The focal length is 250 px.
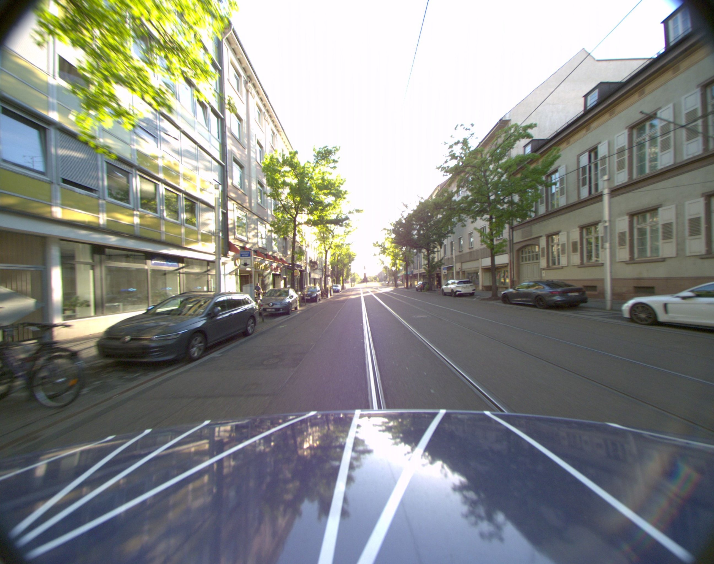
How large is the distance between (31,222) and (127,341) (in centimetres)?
518

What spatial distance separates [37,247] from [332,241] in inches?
1188

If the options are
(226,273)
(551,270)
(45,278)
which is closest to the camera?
(45,278)

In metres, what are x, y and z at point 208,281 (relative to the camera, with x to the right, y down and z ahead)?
(-9.82, -0.22, 16.38)

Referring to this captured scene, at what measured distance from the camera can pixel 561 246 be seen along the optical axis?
17460 millimetres

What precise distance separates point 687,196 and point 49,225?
23029mm

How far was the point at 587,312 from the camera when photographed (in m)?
11.5

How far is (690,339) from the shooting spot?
6.55 metres

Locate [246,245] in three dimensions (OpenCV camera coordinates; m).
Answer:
(-8.78, -3.09, 19.75)

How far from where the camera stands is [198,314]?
7255 mm

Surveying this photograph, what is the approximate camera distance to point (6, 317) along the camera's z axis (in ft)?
21.0

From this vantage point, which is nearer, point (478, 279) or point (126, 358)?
point (126, 358)

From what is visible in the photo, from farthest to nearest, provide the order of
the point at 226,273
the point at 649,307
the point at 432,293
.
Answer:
the point at 432,293
the point at 226,273
the point at 649,307

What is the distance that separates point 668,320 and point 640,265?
774cm

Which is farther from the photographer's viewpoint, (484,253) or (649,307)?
(484,253)

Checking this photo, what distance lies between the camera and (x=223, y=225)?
1641cm

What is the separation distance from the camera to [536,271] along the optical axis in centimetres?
2065

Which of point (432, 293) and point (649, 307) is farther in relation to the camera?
point (432, 293)

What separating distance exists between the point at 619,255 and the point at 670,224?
2.54 meters

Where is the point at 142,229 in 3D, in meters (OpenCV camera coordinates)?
(-8.86, -2.26, 10.26)

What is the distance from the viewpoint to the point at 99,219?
8580 mm

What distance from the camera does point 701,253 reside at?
10.3 meters

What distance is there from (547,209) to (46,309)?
26667 millimetres
